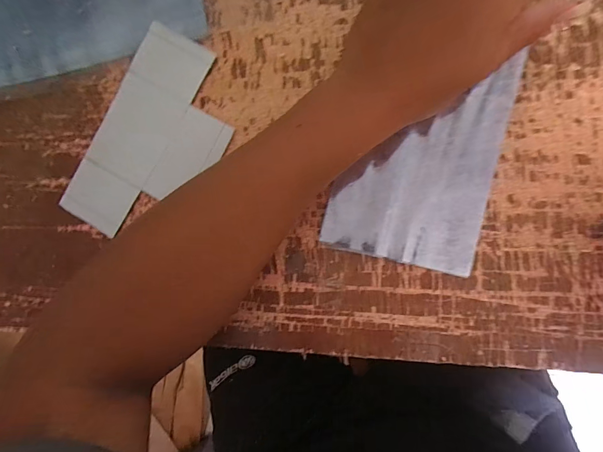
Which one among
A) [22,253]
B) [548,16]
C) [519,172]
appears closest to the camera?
[548,16]

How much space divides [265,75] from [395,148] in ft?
0.39

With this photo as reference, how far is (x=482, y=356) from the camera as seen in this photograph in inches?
9.38

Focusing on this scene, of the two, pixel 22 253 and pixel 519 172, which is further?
pixel 22 253

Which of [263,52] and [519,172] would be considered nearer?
[519,172]

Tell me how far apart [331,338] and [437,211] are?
11.8 centimetres

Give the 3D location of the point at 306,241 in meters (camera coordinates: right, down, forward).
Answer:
(0.004, 0.011, 0.261)

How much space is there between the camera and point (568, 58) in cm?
24.6

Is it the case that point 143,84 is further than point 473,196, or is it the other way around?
point 143,84

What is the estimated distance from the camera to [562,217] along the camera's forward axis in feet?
0.78

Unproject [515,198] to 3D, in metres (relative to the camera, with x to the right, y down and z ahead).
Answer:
(0.149, -0.019, 0.243)

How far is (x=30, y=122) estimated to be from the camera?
0.30 metres

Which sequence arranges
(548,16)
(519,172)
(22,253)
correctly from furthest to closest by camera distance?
(22,253) → (519,172) → (548,16)

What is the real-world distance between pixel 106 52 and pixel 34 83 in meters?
0.07

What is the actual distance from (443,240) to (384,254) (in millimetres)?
42

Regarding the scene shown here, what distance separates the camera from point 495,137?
0.790 feet

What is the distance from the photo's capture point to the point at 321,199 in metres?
0.26

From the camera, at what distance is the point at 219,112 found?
277mm

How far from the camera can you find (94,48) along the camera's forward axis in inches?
11.38

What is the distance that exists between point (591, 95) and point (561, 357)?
0.592ft

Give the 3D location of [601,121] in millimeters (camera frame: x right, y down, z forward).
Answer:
(205, -71, 239)

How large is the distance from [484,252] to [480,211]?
0.03 metres

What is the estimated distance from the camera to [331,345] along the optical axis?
25.2cm
